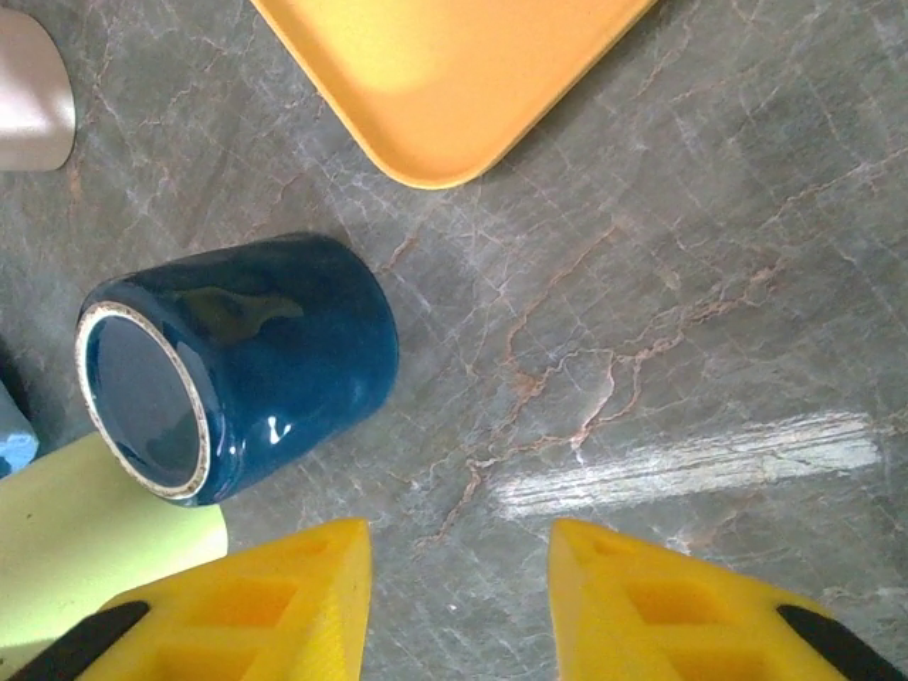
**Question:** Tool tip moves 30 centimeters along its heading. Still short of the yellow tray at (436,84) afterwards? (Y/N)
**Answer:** N

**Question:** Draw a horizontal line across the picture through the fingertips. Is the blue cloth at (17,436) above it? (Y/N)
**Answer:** Y.

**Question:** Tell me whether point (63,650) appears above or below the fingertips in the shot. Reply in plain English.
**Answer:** In the shot, point (63,650) is below the fingertips.

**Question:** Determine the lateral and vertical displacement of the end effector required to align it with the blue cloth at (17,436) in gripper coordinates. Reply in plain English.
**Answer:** It's 30.4 centimeters left and 15.4 centimeters down in the gripper's frame.

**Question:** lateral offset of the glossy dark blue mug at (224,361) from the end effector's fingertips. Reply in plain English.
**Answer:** Just about 7.2 centimeters left.

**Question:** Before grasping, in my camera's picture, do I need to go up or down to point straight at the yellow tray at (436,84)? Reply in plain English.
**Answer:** Move the hand up.

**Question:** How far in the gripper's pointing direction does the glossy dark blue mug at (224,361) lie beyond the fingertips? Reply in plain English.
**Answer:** 7.9 centimeters ahead.

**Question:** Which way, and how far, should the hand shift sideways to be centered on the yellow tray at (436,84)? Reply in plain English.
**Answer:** For the yellow tray at (436,84): 0.8 centimeters left.

